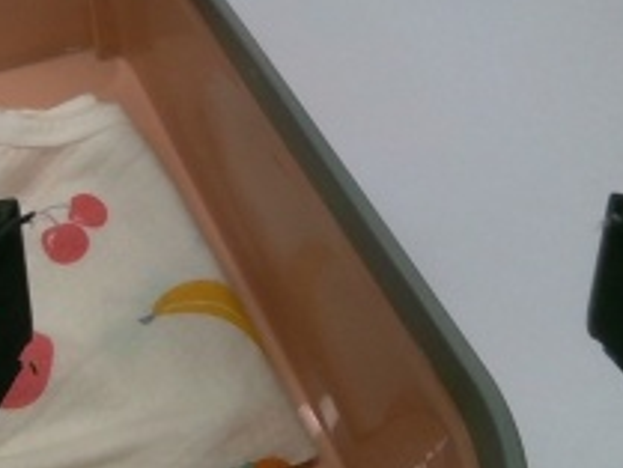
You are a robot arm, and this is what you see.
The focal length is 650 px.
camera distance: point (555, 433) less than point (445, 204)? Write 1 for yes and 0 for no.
1
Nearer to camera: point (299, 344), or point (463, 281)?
point (299, 344)
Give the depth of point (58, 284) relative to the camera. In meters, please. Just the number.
0.209
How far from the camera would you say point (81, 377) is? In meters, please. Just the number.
0.192
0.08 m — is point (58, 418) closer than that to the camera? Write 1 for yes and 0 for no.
0
